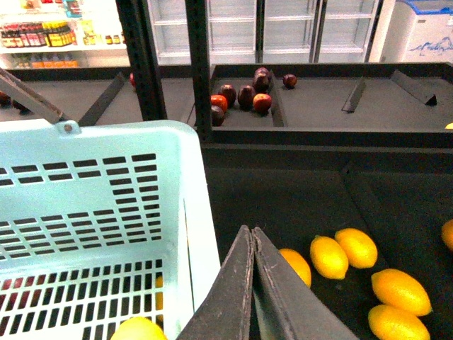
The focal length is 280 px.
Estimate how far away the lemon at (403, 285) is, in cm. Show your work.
Actual size ≈ 6.1 cm
Edges: (396, 307), (408, 274)
Size in pixels = √((408 − 396)² + (307 − 274)²) = 35 px
Distance = focal length × actual size / size in pixels = 280 × 6.1 / 35 = 48.8 cm
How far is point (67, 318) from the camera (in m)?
0.344
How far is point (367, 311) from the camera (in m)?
0.486
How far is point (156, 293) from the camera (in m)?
0.361
